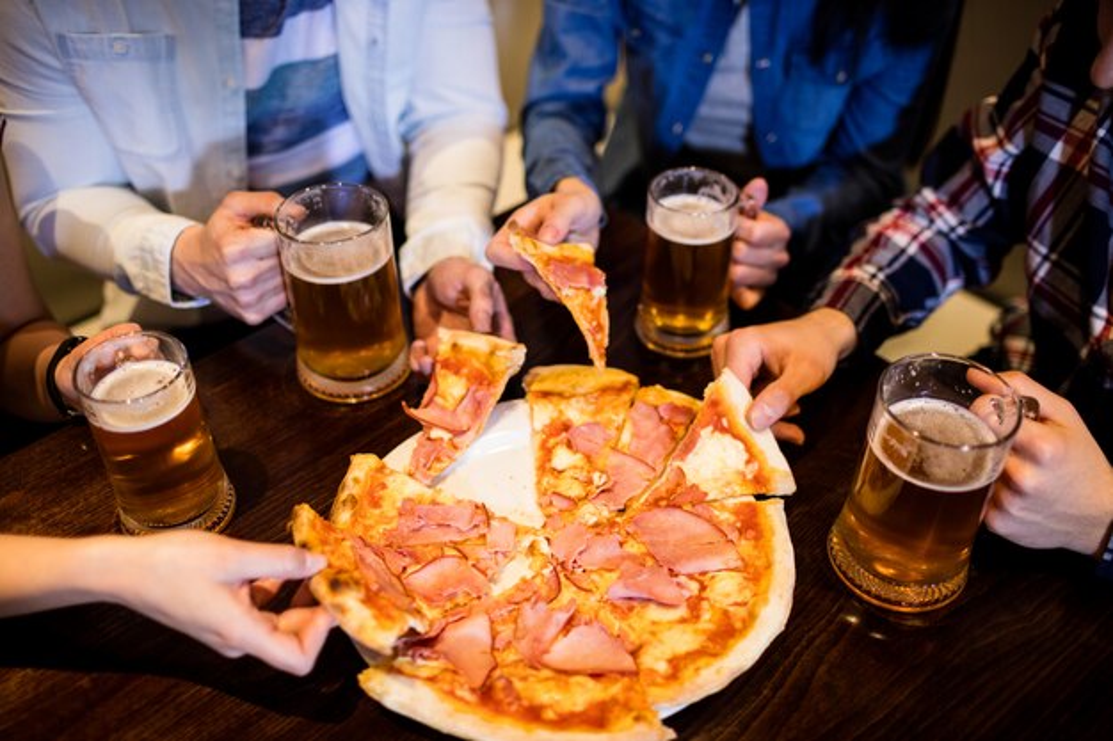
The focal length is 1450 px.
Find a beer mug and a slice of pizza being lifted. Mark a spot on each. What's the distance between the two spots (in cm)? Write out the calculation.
Beer mug: at (923, 482), depth ≈ 83.9 cm
Slice of pizza being lifted: at (722, 454), depth ≈ 96.1 cm
Offset across the image ≈ 10.3 cm
Depth offset = 96.1 - 83.9 = 12.2 cm
Distance = √(offset across the image² + depth offset²) = √(10.3² + 12.2²) = 16.0 cm
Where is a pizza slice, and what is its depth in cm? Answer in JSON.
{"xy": [402, 555], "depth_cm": 90.6}
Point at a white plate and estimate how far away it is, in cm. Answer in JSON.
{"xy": [491, 466], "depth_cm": 97.9}
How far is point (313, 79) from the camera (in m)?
1.250
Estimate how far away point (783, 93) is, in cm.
137.7
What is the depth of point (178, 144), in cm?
121.0
